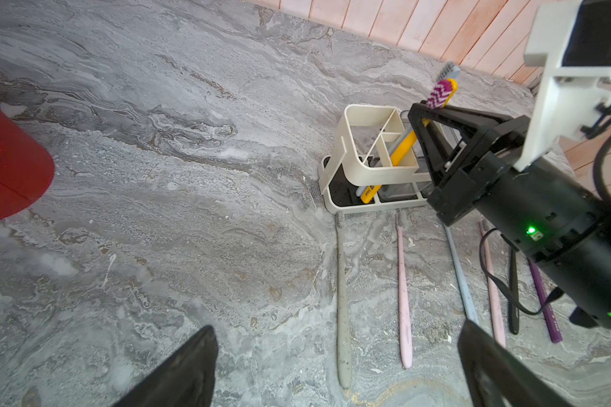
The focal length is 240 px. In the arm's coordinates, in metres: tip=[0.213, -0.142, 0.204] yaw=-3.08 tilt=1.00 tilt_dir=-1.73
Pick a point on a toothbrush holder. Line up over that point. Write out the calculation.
Toothbrush holder: pixel (357, 114)
Spot straight below the gripper: (278, 334)
Gap right in the image ≈ 0.049 m
Gap up in the image ≈ 0.199 m
Image right, in the arm's axes = (cos(yaw), sin(yaw)) = (cos(-3.08), sin(-3.08)) = (-0.998, -0.062)
Image up, in the arm's axes = (-sin(yaw), cos(yaw)) = (0.062, -0.998)
Move = gap right * image right + gap up * image up = 0.049 * (-0.998, -0.062) + 0.199 * (0.062, -0.998) = (-0.037, -0.202) m
Target = tip + move = (0.213, -0.142) + (-0.037, -0.202) = (0.176, -0.344) m
Length of the move = sqrt((-0.037)^2 + (-0.202)^2) = 0.205 m
Already lined up (within 0.02 m)? 0.205 >= 0.02, so no
